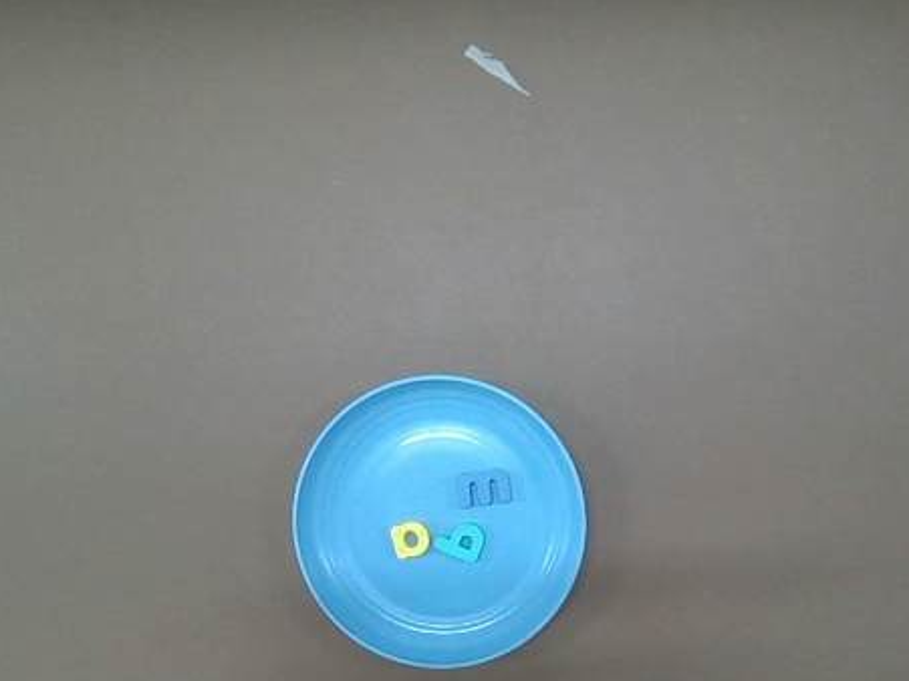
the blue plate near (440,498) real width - 0.197 metres
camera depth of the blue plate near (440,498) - 0.543 metres
